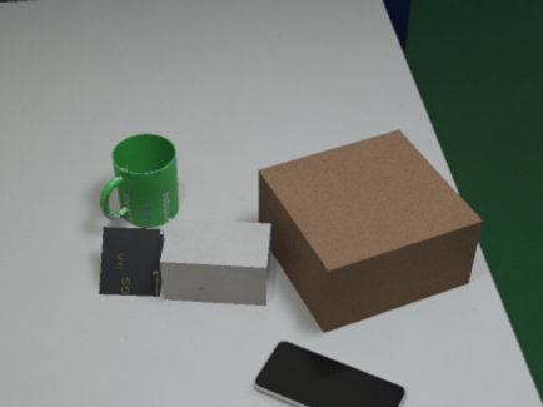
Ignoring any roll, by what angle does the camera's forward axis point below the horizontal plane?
~42°
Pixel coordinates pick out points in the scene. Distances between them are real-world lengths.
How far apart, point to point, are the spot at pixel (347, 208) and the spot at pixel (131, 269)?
~0.247 m
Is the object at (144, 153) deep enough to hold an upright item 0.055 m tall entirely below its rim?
yes
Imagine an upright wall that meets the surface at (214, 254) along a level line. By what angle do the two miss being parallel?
~90°
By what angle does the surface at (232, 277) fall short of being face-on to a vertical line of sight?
~90°
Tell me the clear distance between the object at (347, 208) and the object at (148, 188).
~0.101 m
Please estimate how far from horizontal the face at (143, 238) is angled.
~37°
